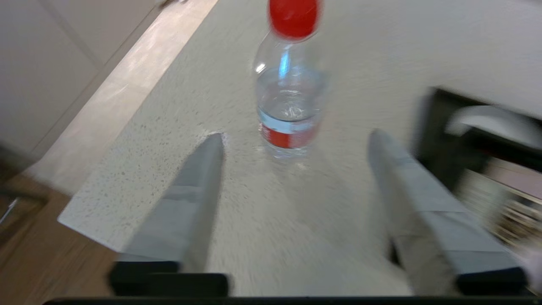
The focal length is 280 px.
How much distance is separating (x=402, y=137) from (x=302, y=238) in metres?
0.186

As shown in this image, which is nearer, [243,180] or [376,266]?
[376,266]

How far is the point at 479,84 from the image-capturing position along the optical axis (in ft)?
1.289

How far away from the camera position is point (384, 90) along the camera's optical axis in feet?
1.287

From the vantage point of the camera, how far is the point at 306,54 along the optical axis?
0.628 ft

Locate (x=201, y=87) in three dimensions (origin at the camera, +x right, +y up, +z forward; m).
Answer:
(-0.100, 0.104, 0.402)

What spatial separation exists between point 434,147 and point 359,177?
0.102 m

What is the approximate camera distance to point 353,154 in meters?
0.353

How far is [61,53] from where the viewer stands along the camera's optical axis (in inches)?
45.38

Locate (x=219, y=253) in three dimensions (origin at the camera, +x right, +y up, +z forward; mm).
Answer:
(-58, -107, 312)

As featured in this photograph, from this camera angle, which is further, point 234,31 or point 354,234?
point 234,31

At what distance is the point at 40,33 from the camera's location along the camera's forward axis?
1056mm

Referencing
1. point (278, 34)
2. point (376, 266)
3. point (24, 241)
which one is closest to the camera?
point (278, 34)

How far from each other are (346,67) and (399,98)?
8.9 centimetres

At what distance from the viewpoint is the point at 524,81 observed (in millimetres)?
391

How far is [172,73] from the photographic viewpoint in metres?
0.413

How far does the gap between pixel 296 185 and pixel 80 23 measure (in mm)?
1342

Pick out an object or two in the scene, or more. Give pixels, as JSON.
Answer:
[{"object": "upright water bottle", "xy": [290, 90]}]
